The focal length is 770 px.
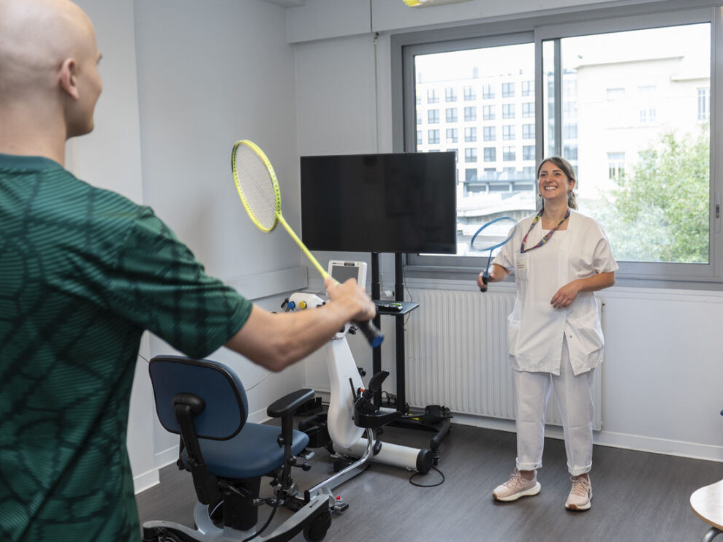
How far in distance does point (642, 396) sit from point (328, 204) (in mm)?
2026

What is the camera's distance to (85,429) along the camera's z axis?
102 cm

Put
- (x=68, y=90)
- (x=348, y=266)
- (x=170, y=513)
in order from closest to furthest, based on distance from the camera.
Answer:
(x=68, y=90) → (x=170, y=513) → (x=348, y=266)

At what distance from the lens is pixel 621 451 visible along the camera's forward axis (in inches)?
166

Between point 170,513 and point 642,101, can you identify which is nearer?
point 170,513

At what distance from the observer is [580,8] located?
4248mm

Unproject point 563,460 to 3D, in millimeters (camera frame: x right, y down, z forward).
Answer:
(1056, 996, 4091)

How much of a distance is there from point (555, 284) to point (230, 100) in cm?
224

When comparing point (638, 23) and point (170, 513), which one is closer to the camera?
point (170, 513)

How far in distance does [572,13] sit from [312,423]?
263cm

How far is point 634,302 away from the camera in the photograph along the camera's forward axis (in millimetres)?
4214

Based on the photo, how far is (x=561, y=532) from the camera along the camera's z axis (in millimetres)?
3245

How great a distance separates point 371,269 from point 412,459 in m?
1.14

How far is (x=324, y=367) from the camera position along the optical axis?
5256 millimetres

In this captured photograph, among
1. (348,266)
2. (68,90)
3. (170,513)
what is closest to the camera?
(68,90)

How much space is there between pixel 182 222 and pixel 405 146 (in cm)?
154

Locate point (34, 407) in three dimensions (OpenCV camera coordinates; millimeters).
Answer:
(-432, 181, 995)

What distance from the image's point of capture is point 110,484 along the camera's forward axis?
1.06m

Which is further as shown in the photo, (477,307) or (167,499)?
(477,307)

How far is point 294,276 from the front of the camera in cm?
512

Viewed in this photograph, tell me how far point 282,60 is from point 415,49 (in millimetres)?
876

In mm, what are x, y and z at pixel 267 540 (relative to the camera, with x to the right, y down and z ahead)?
(-354, 1018, 2879)

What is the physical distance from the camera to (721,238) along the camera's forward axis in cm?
405
